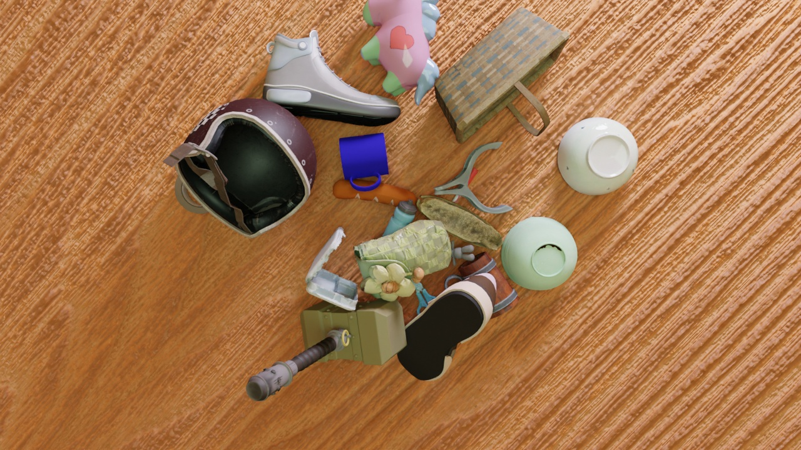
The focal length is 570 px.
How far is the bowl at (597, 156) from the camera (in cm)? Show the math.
Edge pixels: (556, 155), (639, 155)
Actual size across the line of sight ≈ 15.8 cm
Size in the image = 639 - 556 = 83 px
Distance from the camera = focal length × actual size / size in the image = 570 × 15.8 / 83 = 108.5 cm
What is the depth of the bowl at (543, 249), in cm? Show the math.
Edge pixels: (500, 253), (577, 253)
Actual size across the line of sight ≈ 15.0 cm
Size in the image = 577 - 500 = 77 px
Distance from the camera = focal length × actual size / size in the image = 570 × 15.0 / 77 = 111.0 cm
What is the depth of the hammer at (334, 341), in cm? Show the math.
Edge pixels: (246, 386), (406, 337)
Actual size across the line of sight ≈ 28.6 cm
Size in the image = √((406 - 246)² + (386 - 337)²) = 167 px
Distance from the camera = focal length × actual size / size in the image = 570 × 28.6 / 167 = 97.6 cm
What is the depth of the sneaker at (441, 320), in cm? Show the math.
Edge pixels: (491, 274), (407, 370)
Actual size across the line of sight ≈ 24.2 cm
Size in the image = √((491 - 407)² + (370 - 274)²) = 128 px
Distance from the camera = focal length × actual size / size in the image = 570 × 24.2 / 128 = 107.8 cm
